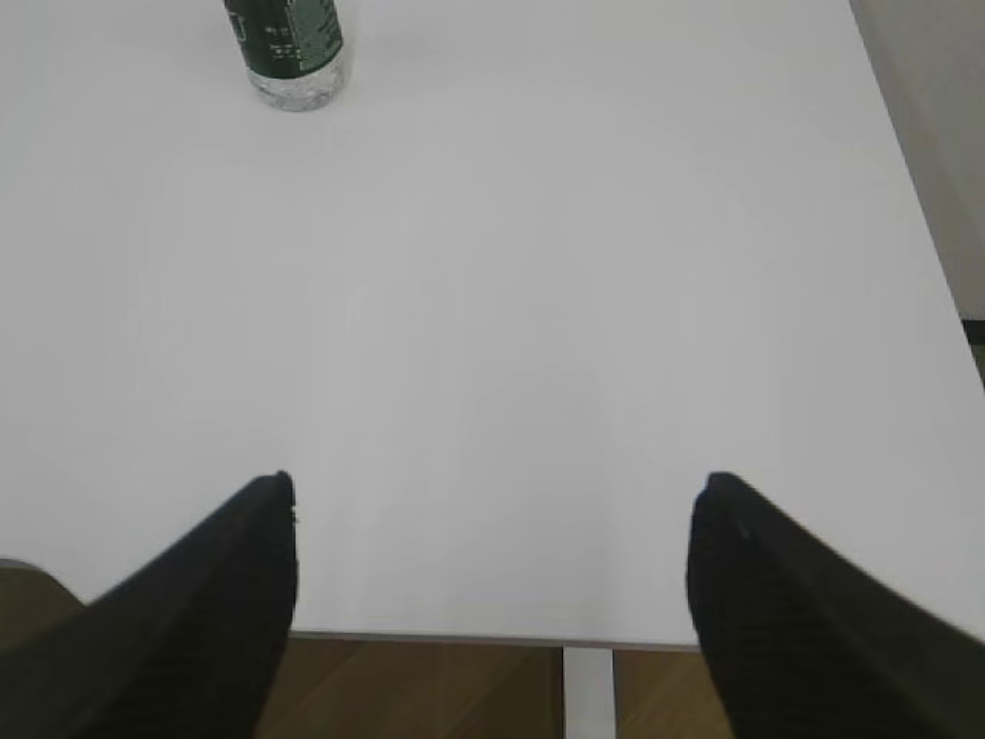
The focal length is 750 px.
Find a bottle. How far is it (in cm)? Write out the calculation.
Position in the image: (285, 46)
Opposite edges: (244, 60), (344, 40)
Size in the image = √((344 - 244)² + (60 - 40)²) = 102 px
Real size ≈ 5.6 cm
Depth = focal length · real size / size in the image = 750 · 5.6 / 102 = 41.2 cm
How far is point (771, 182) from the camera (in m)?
0.447
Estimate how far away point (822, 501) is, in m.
0.348
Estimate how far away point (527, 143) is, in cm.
45.2
